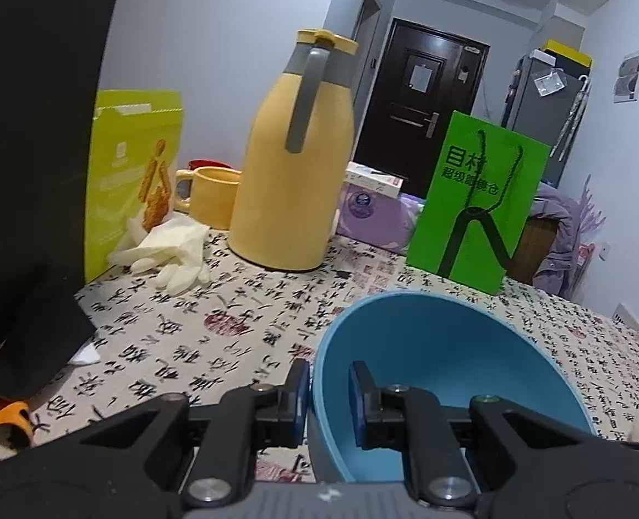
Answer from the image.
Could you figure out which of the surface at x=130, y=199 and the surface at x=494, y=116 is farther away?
surface at x=494, y=116

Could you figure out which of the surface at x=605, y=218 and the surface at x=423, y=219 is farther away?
surface at x=605, y=218

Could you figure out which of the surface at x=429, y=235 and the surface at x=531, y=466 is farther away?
surface at x=429, y=235

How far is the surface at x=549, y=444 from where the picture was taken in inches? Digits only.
2.9

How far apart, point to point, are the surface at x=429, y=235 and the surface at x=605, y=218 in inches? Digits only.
73.7

